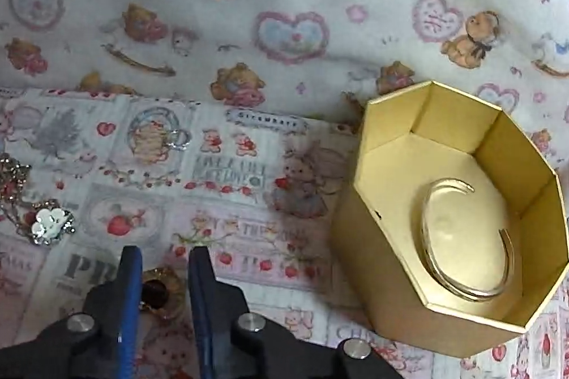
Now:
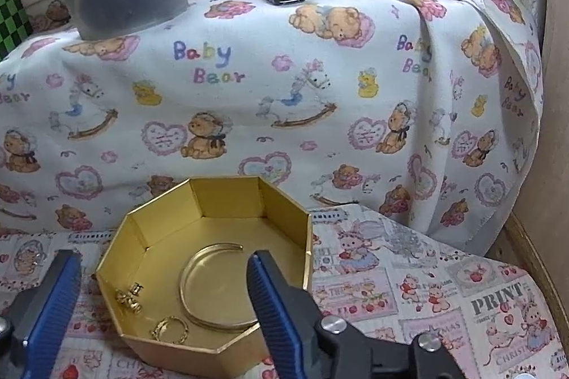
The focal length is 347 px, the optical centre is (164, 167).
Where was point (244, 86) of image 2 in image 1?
[543, 10]
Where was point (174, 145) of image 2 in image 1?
[441, 34]
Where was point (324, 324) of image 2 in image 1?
on the gripper
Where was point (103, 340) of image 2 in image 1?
[312, 293]
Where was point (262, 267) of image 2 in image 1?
on the gripper
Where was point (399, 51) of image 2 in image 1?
out of view
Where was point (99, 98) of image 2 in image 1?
out of view
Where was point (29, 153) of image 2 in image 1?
out of view
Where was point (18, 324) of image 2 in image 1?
on the gripper
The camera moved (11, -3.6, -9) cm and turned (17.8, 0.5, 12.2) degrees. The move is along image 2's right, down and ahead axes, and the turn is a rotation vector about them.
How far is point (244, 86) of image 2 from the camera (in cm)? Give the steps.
Match in image 1: (543, 10)
Lens distortion: too large to triangulate
Estimated depth ~ 18.4 cm
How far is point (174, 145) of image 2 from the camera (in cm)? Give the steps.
Match in image 1: (441, 34)
Lens distortion: too large to triangulate
Estimated depth ~ 22.3 cm
